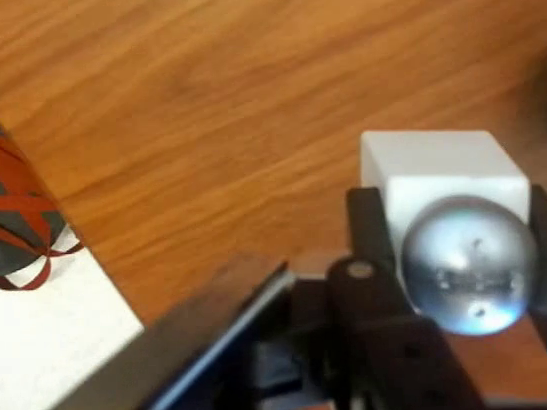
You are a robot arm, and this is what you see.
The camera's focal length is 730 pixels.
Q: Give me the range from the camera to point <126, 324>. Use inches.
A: Point <126, 324> sits about 48.1 inches away.
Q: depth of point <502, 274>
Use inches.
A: Point <502, 274> sits about 5.5 inches away.
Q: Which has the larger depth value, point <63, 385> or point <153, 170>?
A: Point <63, 385>, it's more distant.
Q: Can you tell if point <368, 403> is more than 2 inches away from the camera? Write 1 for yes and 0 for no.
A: 1
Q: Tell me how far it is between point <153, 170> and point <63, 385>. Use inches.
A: That's roughly 41.5 inches.
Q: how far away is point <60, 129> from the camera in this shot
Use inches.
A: Its depth is about 12.3 inches.
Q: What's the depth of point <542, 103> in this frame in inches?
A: It's 11.5 inches away.
